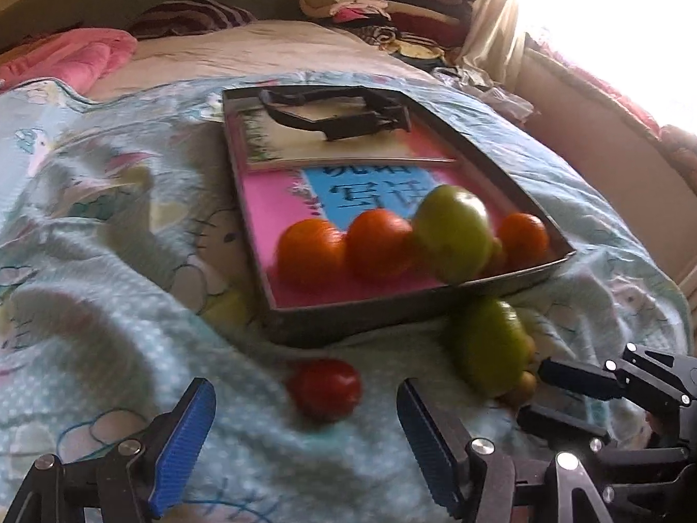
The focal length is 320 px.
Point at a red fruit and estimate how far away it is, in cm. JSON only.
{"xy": [325, 387], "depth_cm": 13.0}
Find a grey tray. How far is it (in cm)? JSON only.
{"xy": [364, 317], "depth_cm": 14.3}
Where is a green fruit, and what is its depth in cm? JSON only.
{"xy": [454, 232], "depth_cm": 12.6}
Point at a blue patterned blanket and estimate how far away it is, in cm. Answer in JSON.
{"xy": [54, 274], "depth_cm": 15.9}
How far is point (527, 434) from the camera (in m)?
0.136
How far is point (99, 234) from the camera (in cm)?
18.4
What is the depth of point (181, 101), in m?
0.330
